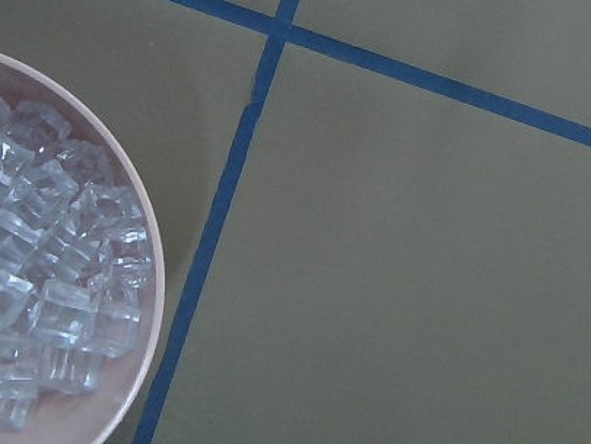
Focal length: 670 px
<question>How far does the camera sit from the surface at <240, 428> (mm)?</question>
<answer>393 millimetres.</answer>
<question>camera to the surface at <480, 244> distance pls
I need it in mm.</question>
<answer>393 millimetres.</answer>
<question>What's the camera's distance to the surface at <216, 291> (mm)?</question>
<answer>383 millimetres.</answer>
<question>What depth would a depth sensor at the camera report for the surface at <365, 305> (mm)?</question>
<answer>391 millimetres.</answer>
